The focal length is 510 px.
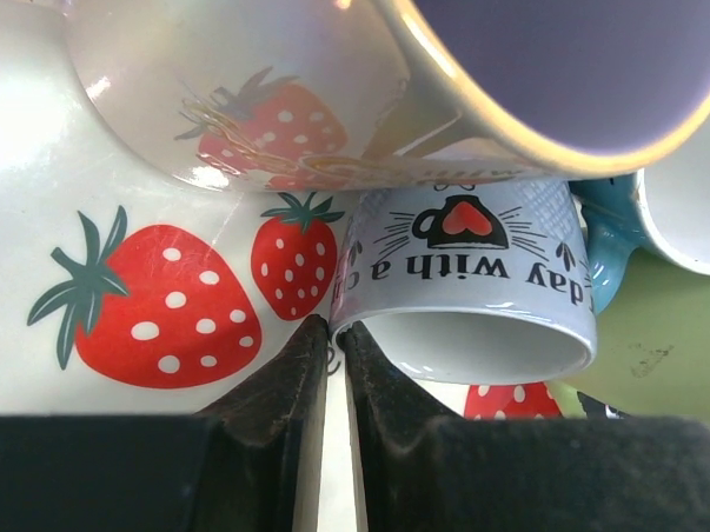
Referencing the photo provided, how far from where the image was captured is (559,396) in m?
0.224

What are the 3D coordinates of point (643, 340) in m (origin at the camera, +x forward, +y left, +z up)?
(0.170, -0.096, -0.025)

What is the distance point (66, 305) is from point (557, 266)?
123 mm

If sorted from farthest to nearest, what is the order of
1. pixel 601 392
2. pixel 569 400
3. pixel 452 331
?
pixel 569 400 > pixel 601 392 > pixel 452 331

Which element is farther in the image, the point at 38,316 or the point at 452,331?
the point at 452,331

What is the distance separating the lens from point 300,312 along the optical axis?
0.561 feet

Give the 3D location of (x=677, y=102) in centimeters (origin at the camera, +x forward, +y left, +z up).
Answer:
(6.9, -4.4, 2.2)

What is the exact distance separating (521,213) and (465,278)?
22 millimetres

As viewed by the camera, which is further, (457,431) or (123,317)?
(123,317)

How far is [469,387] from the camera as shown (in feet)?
0.726

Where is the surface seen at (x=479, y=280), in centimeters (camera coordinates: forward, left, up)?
(11.3, -2.7, -0.3)

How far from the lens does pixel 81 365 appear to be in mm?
133

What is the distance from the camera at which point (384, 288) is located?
0.120 metres

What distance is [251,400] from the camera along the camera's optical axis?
0.086 m

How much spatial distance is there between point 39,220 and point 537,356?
0.456 ft

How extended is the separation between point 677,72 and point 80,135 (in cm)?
12.9

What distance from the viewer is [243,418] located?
7.7cm

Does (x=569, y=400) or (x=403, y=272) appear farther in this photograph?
(x=569, y=400)

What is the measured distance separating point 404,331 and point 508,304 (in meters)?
0.063

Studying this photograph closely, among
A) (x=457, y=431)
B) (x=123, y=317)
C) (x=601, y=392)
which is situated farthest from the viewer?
(x=601, y=392)

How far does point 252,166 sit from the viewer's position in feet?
0.375

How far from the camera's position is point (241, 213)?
0.512 feet

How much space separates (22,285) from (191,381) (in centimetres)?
5.3
